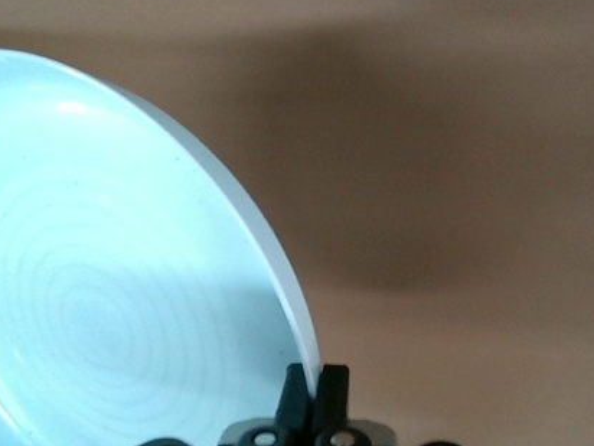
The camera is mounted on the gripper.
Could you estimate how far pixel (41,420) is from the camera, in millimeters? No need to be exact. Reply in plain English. The camera is separated from pixel (41,420) by 221 millimetres.
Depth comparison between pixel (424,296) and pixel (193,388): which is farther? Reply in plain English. Of the two, pixel (424,296) and pixel (193,388), the farther is pixel (424,296).
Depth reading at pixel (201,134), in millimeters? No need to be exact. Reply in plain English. Pixel (201,134) has a depth from the camera of 416 millimetres.
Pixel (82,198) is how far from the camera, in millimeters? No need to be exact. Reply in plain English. The estimated depth of pixel (82,198) from the camera is 177 millimetres.
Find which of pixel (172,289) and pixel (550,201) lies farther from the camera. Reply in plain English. Of the pair pixel (172,289) and pixel (550,201), the one farther out is pixel (550,201).
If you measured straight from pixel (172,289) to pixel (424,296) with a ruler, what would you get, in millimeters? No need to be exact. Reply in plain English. Taking depth into account, pixel (172,289) and pixel (424,296) are 286 millimetres apart.
